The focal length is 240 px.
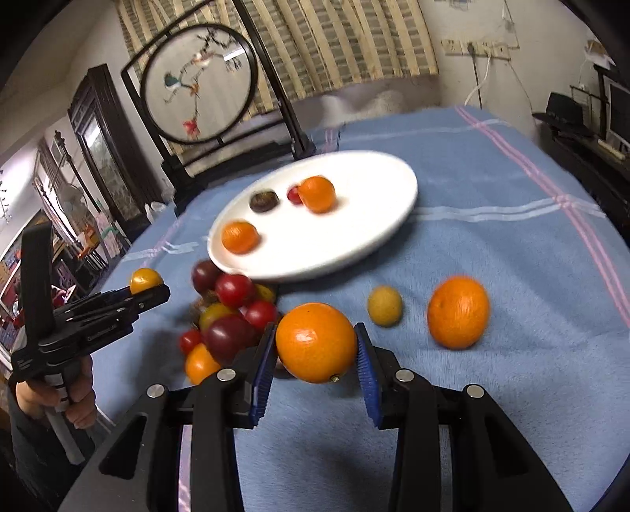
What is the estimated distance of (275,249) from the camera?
0.267m

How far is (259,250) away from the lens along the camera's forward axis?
0.275m

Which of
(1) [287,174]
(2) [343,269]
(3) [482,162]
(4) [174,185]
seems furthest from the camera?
(4) [174,185]

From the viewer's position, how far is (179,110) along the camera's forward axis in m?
0.398

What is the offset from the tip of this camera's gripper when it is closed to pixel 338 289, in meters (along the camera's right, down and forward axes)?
(0.017, -0.018, 0.073)

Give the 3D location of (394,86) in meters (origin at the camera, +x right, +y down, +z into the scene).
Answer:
(0.342, -0.797, 0.802)

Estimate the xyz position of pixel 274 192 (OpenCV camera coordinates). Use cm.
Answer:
(-6.2, -11.1, 33.9)

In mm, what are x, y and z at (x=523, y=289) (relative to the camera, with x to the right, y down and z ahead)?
(155, 16, 133)

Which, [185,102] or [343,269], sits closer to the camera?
[343,269]

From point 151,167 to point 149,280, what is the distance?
1697mm

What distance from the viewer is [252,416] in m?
0.062

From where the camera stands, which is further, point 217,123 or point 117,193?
point 117,193

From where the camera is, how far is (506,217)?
0.612ft

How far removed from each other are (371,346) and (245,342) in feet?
0.299

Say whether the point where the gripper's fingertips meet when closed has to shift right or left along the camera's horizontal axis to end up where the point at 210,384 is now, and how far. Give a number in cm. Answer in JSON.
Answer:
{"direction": "left", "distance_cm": 3.6}

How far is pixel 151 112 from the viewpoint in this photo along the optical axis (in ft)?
1.277

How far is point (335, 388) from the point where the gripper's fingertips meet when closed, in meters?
0.045

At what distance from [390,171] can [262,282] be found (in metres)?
0.206

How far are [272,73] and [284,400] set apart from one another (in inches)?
19.55

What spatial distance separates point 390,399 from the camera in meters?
0.068

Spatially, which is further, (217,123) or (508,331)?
(217,123)

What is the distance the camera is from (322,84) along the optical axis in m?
0.848

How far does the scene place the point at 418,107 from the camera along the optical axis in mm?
845

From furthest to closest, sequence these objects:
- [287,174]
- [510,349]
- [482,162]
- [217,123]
[217,123]
[287,174]
[482,162]
[510,349]

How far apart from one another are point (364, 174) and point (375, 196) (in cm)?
6.0

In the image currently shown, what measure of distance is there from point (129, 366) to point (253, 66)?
1.766 feet

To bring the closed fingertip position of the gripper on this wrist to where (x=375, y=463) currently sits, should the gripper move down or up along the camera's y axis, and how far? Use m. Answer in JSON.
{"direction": "down", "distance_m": 0.073}
